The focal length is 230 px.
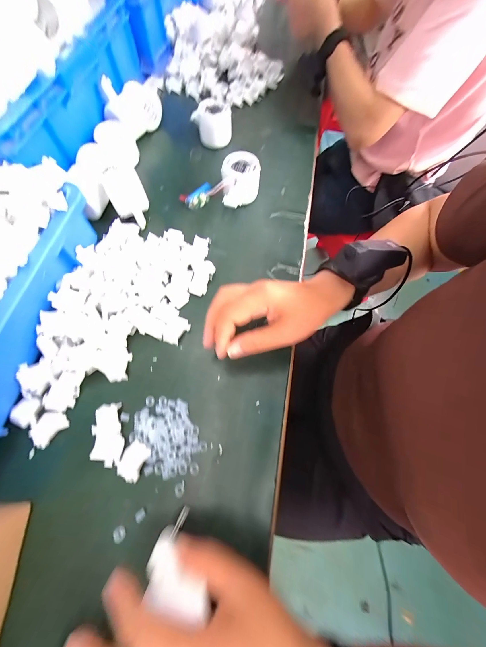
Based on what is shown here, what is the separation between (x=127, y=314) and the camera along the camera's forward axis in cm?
29.7

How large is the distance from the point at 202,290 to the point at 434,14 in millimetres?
536

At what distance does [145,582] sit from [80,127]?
573 millimetres

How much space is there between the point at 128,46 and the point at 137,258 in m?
0.46

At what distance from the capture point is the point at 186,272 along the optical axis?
12.98 inches

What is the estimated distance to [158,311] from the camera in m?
0.31

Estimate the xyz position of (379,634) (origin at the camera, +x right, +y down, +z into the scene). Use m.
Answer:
(0.417, 0.951, 0.702)

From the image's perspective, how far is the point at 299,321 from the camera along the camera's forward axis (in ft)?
0.75

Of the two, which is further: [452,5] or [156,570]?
[452,5]

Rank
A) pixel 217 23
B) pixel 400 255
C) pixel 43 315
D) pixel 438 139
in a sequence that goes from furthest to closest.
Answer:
pixel 217 23, pixel 438 139, pixel 43 315, pixel 400 255

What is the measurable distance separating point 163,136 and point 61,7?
7.50 inches

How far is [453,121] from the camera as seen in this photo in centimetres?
47.2

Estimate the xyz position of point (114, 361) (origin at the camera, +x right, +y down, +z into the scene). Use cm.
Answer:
(-15.6, 4.6, 27.8)

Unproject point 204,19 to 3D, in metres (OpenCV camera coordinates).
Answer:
(-0.091, -0.732, 0.553)

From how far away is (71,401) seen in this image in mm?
266

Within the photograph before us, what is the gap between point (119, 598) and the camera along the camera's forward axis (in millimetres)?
170

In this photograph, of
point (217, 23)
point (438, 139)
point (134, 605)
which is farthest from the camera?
point (217, 23)

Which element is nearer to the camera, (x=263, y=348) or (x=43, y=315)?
(x=263, y=348)

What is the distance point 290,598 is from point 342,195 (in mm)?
1259

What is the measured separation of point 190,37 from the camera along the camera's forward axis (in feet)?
1.67

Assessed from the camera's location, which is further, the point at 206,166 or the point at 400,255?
the point at 206,166

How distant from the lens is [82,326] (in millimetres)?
284

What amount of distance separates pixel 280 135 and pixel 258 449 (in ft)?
1.82
